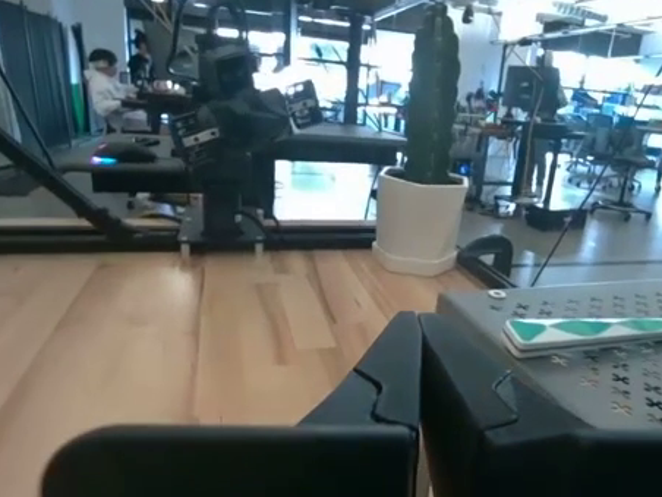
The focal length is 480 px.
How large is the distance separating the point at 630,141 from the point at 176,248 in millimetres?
5286

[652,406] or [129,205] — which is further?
[129,205]

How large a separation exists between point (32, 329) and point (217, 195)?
0.311 m

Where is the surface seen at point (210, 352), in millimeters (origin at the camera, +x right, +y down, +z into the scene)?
(-115, 100, 470)

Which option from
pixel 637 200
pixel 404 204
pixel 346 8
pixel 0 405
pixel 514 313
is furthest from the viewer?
pixel 637 200

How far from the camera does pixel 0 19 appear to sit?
4635mm

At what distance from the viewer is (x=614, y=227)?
13.757 ft

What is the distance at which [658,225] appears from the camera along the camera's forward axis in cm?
438.4

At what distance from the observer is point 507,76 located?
4264mm

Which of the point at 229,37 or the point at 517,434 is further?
the point at 229,37

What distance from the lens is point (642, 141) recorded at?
15.165 feet

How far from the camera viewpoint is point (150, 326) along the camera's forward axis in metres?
0.516

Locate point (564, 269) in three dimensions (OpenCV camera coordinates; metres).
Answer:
(1.621, 0.142, 3.139)

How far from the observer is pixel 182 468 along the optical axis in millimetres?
35

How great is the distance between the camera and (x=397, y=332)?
9.1 cm

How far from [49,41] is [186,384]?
572.6cm

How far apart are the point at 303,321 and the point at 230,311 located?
0.086 m

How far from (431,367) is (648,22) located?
18.132 feet

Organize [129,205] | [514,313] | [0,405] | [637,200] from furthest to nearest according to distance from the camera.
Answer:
[637,200], [129,205], [0,405], [514,313]

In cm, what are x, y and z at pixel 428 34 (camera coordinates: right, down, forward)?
(12.9, -28.3, 61.5)

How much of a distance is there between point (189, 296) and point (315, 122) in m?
0.269

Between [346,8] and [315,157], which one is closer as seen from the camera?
[315,157]

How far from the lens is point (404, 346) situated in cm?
8.4
